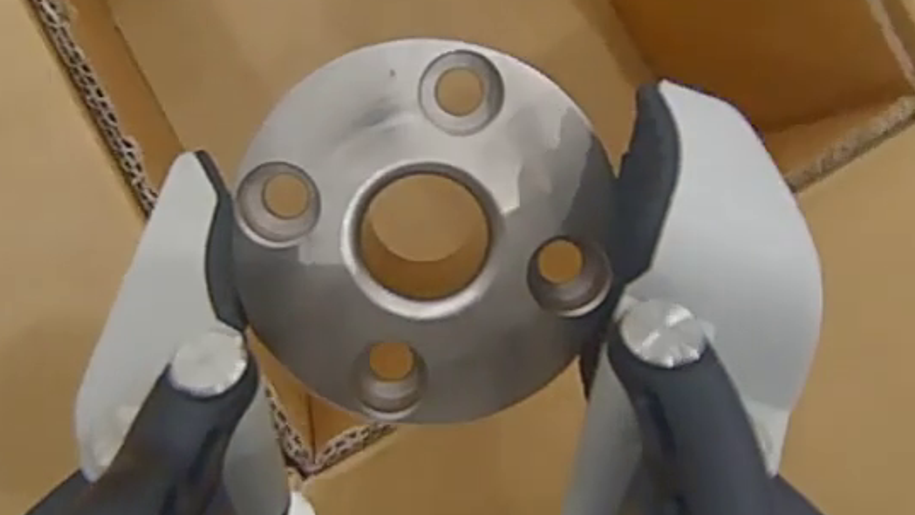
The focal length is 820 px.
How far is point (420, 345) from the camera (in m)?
0.112
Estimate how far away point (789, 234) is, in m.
0.097
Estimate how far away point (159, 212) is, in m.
0.107
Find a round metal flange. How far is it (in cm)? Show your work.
Pixel: (445, 345)
Opposite edges: (423, 40), (423, 422)
Size in the image = 422 - 40 = 382 px
Physical size ≈ 5.4 cm
Distance = focal length * physical size / size in the image = 820 * 5.4 / 382 = 11.6 cm
